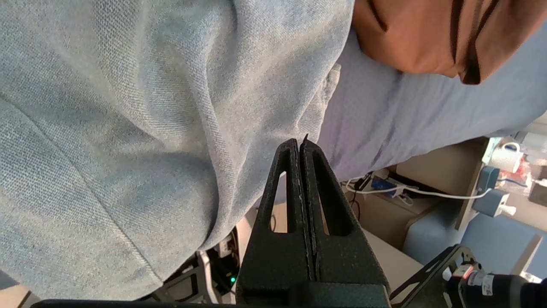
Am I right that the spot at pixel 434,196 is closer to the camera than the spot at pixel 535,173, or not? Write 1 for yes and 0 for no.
0
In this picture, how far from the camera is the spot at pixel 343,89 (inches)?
11.0 inches
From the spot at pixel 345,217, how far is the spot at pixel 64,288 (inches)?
5.6 inches
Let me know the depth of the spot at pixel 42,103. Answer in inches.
4.3 inches
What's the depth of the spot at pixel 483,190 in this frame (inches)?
41.9 inches
